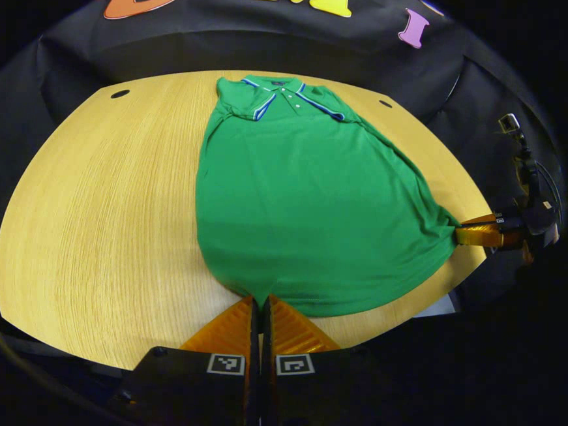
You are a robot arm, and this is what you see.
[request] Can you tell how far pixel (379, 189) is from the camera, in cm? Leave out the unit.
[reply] 25.3
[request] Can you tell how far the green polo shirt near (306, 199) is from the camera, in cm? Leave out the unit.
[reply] 21.6
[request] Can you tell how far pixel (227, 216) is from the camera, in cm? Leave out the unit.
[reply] 18.7
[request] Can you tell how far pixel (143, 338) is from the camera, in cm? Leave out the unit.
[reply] 10.8
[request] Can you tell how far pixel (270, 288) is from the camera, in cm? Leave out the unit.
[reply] 15.4
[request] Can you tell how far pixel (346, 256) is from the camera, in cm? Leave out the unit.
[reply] 18.8
